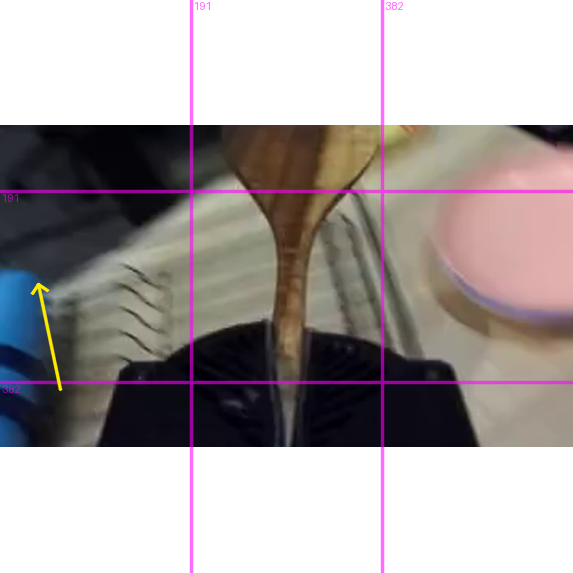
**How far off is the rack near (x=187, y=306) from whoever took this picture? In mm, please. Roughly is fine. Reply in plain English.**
The depth is 578 millimetres.

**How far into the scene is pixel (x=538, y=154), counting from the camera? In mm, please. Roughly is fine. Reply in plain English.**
Close to 536 millimetres.

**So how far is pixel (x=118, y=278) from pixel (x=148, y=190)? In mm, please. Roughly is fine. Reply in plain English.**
Looks like 1286 millimetres.

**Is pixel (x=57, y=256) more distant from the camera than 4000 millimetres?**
No

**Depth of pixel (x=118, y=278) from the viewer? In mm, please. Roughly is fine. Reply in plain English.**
Depth: 626 millimetres.

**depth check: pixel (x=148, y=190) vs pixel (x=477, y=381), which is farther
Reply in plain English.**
The farther one is pixel (x=148, y=190).

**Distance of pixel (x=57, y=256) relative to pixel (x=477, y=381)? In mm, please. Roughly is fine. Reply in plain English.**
2172 millimetres or so.

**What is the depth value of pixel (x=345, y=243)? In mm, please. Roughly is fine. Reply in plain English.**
I'd estimate 571 millimetres.

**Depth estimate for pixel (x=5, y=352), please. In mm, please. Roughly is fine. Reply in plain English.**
It's 494 millimetres away.

